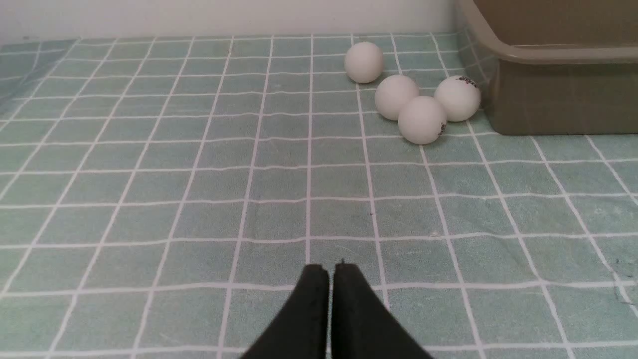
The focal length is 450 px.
How wide is the ball at pixel (397, 89) where the fingers would close on it, in centimeters? No need to be exact. Digits only.
4

